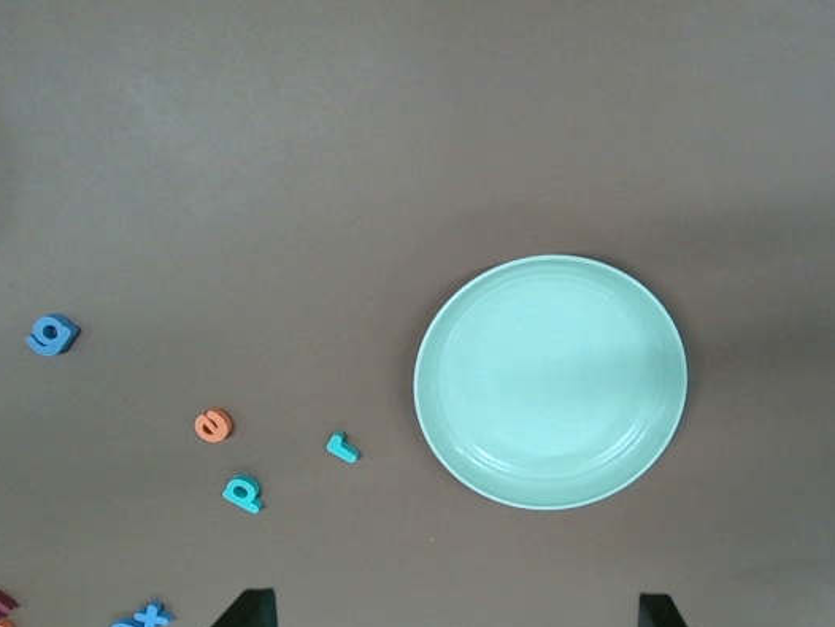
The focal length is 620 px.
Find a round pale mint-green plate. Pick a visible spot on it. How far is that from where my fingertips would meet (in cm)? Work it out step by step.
Where the fingertips would meet: at (463, 607), depth ≈ 16.4 cm
Round pale mint-green plate: at (551, 365), depth ≈ 46.4 cm
Forward = object depth - fingertip depth = 46.4 - 16.4 = 30.0 cm
Right of the fingertips ≈ 4.7 cm
Down from the fingertips ≈ -7.3 cm
Distance = √(forward² + right² + down²) = √(30.0² + 4.7² + (-7.3)²) = 31.2 cm
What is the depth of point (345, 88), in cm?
39.8
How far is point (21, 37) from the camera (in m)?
0.388
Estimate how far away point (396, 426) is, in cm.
48.5
